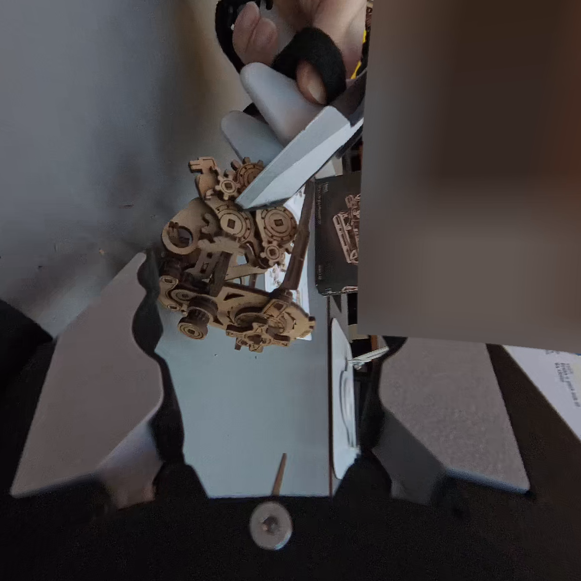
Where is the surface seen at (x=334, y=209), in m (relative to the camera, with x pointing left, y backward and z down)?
(-0.064, -0.533, -0.122)

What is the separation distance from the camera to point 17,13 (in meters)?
0.12

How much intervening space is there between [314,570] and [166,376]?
0.05m

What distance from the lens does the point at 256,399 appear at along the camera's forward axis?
0.892ft

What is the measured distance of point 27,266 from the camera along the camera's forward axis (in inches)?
4.43

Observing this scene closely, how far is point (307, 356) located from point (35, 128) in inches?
13.41

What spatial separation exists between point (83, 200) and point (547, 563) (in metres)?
0.16

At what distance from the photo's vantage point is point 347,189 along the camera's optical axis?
0.54 m

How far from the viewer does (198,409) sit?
0.20 meters

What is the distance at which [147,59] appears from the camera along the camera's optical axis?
0.18m

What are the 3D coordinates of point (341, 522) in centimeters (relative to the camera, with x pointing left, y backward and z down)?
(-0.7, -5.2, 3.3)

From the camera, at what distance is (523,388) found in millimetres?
78

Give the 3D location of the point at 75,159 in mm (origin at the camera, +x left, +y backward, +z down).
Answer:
(84, -133, -51)

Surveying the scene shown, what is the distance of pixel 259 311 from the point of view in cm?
15.3

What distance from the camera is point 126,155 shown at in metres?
0.16
